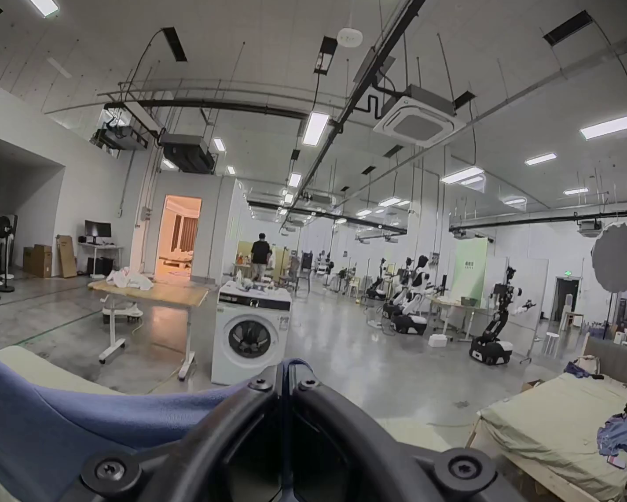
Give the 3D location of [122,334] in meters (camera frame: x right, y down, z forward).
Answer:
(-2.176, 0.955, 2.186)

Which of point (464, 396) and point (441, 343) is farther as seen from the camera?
point (441, 343)

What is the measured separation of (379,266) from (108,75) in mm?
10349

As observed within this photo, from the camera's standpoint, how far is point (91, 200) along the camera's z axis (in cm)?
423.5

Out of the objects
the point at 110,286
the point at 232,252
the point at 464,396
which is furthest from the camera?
the point at 232,252

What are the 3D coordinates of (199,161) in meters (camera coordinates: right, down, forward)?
(-2.844, -2.292, 5.612)

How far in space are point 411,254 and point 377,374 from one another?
4.998 metres

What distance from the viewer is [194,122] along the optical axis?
687.1cm

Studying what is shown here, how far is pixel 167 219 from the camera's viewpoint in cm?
647.5

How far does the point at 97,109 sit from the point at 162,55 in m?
3.339

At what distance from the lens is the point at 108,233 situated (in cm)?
460.9

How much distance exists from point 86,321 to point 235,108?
13.656ft

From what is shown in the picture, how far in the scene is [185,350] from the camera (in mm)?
2342

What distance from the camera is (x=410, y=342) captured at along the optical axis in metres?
4.087

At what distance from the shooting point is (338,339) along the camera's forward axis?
3.845 metres

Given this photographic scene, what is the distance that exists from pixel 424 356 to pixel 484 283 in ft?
7.268

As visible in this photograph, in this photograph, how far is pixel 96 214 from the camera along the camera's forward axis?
177.45 inches

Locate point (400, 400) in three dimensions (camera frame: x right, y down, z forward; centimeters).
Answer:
(87.3, 142.5, 205.8)

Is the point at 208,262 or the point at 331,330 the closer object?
the point at 331,330

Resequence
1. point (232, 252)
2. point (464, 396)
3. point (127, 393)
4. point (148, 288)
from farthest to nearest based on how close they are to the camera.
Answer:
point (232, 252) → point (464, 396) → point (148, 288) → point (127, 393)

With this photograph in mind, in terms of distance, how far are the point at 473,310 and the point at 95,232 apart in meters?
8.202

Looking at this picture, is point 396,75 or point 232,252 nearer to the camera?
point 396,75

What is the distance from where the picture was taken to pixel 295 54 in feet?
13.972
